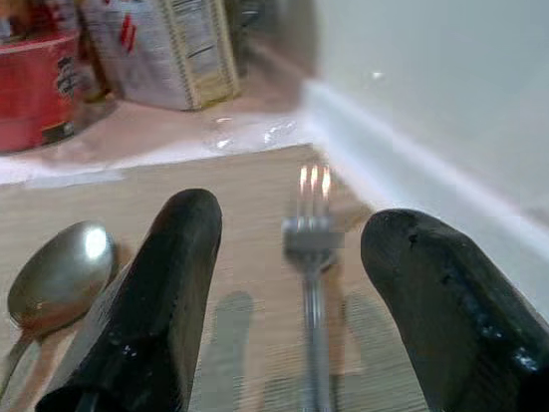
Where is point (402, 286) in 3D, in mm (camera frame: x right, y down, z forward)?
(27, 17, 87)

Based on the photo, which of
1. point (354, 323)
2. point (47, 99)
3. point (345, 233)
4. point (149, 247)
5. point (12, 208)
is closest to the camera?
point (149, 247)

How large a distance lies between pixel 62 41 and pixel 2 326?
0.26 metres

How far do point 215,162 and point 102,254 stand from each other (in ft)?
0.42

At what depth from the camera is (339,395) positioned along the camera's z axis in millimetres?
140

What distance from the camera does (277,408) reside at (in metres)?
0.14

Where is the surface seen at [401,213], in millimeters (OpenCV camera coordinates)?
(29, 2, 94)

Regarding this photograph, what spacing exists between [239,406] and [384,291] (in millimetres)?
72

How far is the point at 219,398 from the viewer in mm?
140

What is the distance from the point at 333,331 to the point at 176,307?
113mm

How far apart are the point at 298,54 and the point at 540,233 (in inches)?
12.29

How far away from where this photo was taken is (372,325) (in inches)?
6.45

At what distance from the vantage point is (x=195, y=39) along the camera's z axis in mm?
389

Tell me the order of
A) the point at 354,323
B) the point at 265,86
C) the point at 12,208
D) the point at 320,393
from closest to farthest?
the point at 320,393 < the point at 354,323 < the point at 12,208 < the point at 265,86

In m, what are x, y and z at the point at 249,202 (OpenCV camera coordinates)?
(-0.016, -0.003, 0.251)

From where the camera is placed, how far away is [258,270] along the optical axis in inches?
7.67

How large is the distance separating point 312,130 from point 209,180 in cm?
10.6

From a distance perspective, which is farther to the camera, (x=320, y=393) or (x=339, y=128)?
(x=339, y=128)

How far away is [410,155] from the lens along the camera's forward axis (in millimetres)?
226

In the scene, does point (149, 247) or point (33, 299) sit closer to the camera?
point (149, 247)

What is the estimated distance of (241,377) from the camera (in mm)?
147

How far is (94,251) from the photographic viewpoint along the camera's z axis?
19.8 cm
